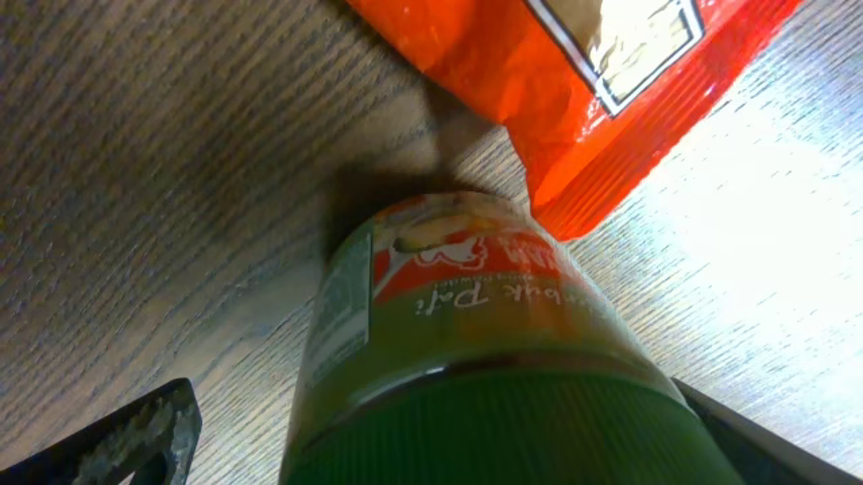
(1) Does shifting the gripper rightward move it away from the orange pasta bag at x=598, y=74?
[a] Yes
[b] No
Solution: b
(2) As the frame is displayed, does the green-lidded jar at x=480, y=381 sit down or up from the orange pasta bag at x=598, y=74?
[a] down
[b] up
Solution: a
